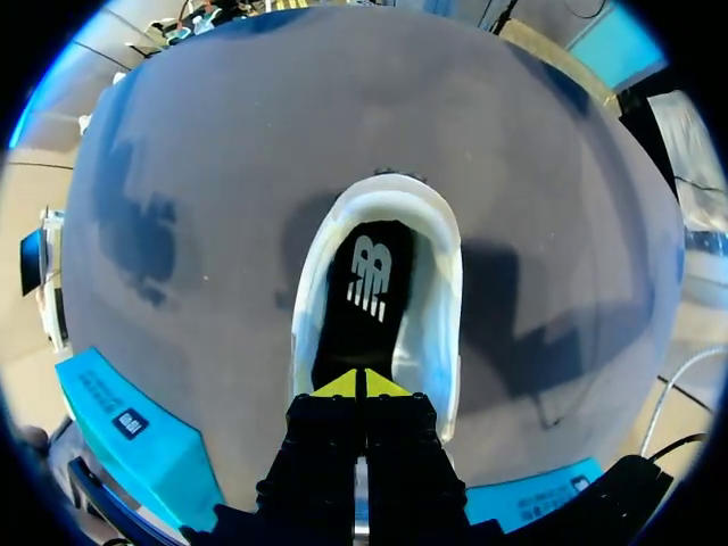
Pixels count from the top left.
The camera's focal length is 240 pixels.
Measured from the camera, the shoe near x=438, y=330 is 5 inches away.
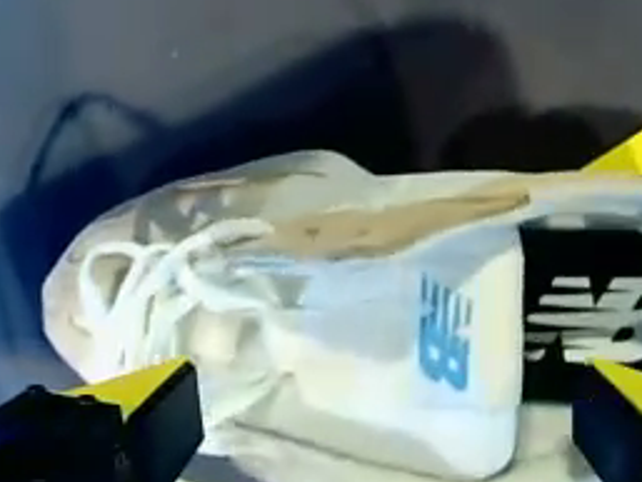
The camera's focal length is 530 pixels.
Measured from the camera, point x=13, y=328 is 12 inches away.
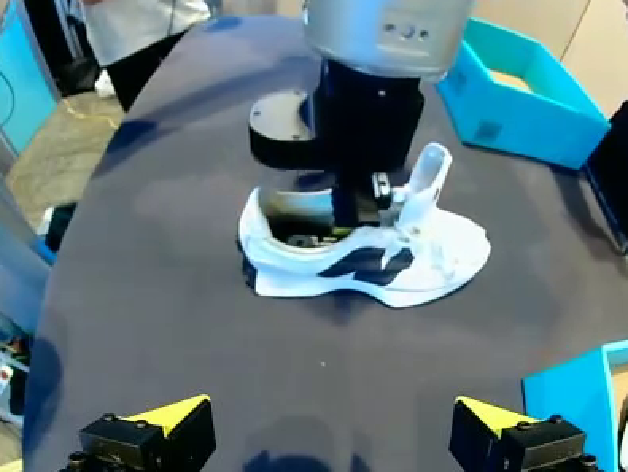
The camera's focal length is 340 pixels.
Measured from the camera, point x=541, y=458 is 2 inches away.
